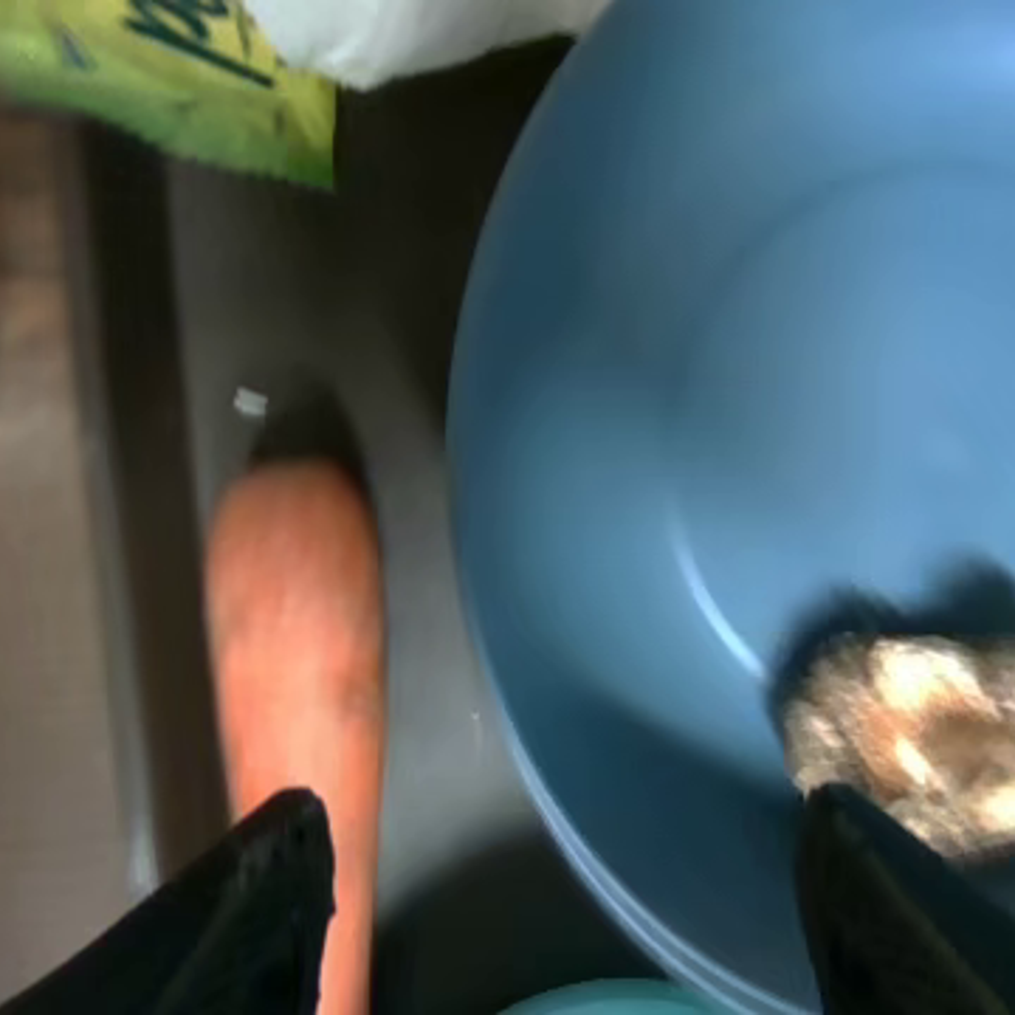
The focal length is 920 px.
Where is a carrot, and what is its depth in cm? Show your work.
Pixel: (291, 545)
Opposite edges: (223, 744), (383, 734)
Apparent size = sqrt((383 - 223)**2 + (744 - 734)**2) = 160 px
True size ~ 2.6 cm
Depth = focal length * true size / apparent size = 920 * 2.6 / 160 = 14.9 cm
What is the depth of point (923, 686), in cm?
17.0
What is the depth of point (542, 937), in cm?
18.5
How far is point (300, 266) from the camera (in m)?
0.168
